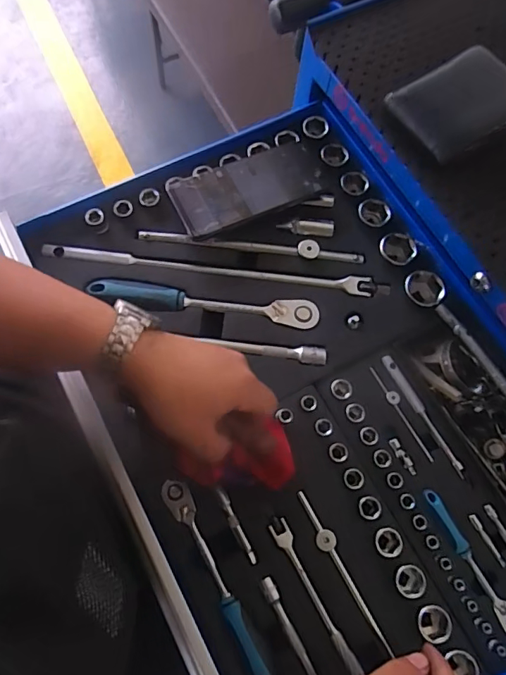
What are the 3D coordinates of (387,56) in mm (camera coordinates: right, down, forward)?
(143, -299, 513)

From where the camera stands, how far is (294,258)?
51.8 centimetres

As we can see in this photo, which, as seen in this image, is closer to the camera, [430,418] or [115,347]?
[115,347]

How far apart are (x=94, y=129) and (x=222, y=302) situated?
5.014 feet

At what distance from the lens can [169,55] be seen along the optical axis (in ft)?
5.28

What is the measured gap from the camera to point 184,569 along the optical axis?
1.345 ft

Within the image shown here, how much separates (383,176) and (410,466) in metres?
0.32

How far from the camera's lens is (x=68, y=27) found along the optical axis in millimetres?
1793

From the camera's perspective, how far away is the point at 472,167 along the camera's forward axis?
465 mm

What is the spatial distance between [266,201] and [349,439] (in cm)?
26.1

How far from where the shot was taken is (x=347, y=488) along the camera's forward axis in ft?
1.42

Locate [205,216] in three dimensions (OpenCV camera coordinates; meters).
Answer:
(-0.051, -0.127, 0.502)

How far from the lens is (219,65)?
1.55 metres

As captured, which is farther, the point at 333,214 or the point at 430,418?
the point at 333,214

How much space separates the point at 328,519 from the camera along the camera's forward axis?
427mm

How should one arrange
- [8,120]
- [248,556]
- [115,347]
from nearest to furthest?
1. [115,347]
2. [248,556]
3. [8,120]

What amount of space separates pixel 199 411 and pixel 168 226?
0.799ft

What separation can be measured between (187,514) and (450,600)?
23.7 cm

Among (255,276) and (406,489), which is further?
(255,276)

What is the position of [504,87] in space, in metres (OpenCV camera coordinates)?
(0.232, -0.231, 0.448)

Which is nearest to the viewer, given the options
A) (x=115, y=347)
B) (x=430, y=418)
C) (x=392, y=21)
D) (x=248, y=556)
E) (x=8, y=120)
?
(x=115, y=347)

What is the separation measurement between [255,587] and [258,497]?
0.07 meters

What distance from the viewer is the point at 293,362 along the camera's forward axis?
48.0 cm
